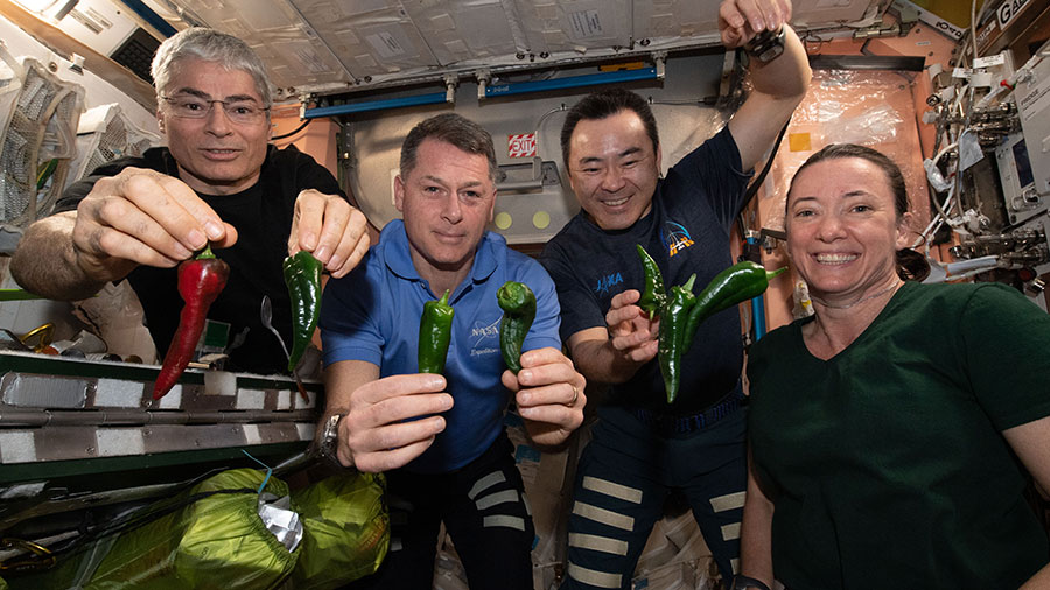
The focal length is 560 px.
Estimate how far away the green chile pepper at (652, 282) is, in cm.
58.3
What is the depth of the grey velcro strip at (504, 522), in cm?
83.0
